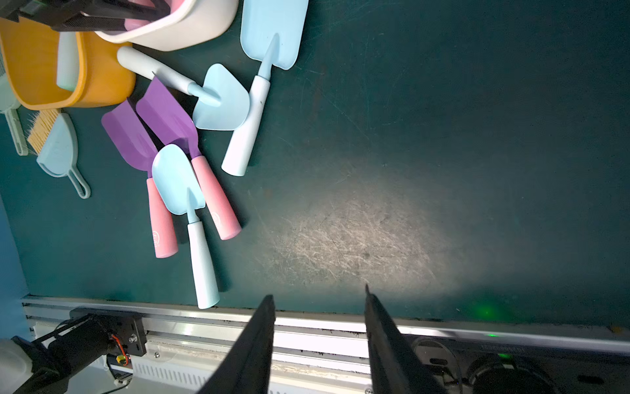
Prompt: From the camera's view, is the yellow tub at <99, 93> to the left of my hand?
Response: yes

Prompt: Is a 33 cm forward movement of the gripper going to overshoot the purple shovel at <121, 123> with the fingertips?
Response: yes

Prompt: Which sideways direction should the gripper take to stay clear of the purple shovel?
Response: right

